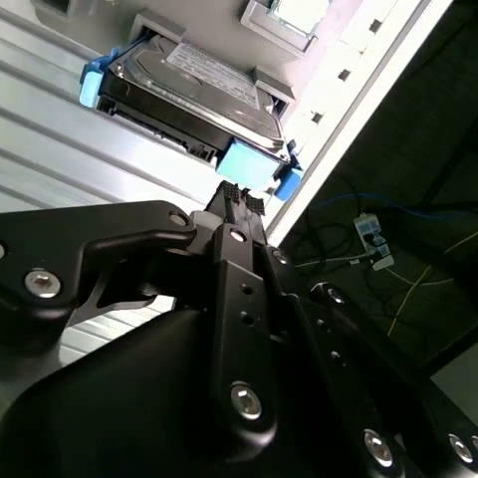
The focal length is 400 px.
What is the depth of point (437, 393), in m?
0.09
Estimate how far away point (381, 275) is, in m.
1.42
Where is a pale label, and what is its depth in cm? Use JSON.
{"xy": [215, 70], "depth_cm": 26.0}
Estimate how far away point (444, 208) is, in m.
1.18
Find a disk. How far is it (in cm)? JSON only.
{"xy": [196, 100], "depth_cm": 19.3}
